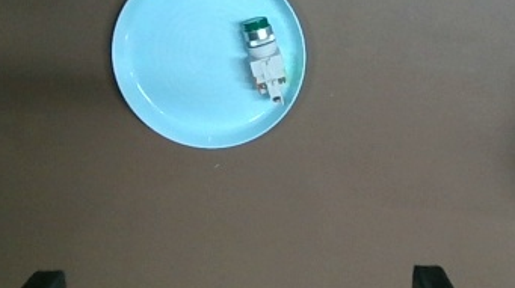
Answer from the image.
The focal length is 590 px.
<question>gap between jaw tips and the light blue plate at <178, 55> in centimeters? No need to be exact.</question>
<answer>42 centimetres.</answer>
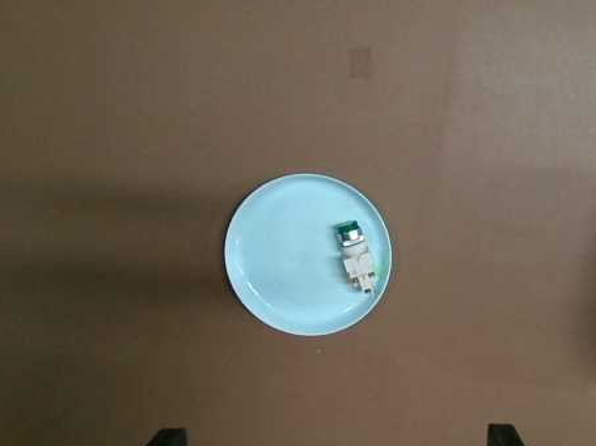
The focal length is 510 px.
<question>gap between jaw tips and the light blue plate at <284, 267> in centimeters? No need to be exact.</question>
<answer>42 centimetres.</answer>
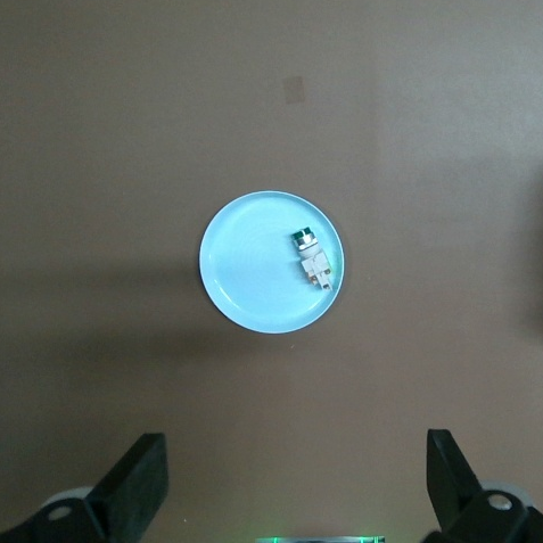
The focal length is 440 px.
<question>gap between jaw tips and the light blue plate at <256, 281> in centimeters? No need to be exact.</question>
<answer>43 centimetres.</answer>
